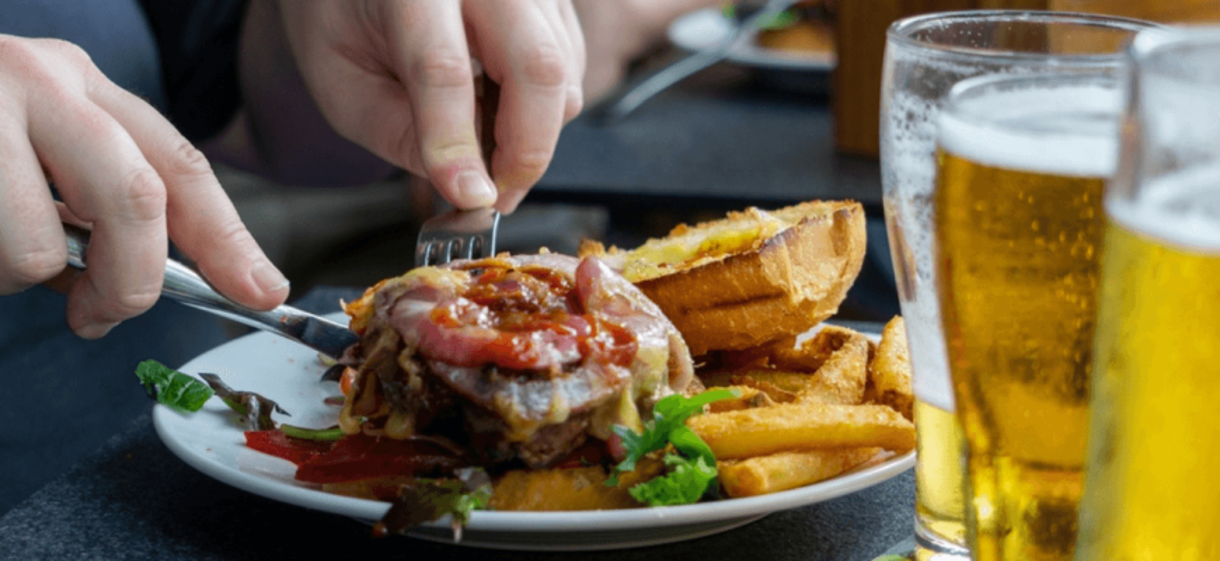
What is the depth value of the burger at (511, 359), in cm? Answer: The camera is 53.7 cm from the burger at (511, 359).
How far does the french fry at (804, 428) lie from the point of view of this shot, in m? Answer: It's 0.557 m away.
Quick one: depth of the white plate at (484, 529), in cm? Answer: 53.3 cm or so.
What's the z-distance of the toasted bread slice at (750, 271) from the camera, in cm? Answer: Maybe 64.6 cm.
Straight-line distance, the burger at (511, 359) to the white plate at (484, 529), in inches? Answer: Estimated: 2.0 in.
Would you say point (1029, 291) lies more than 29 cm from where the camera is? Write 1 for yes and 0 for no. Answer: 1
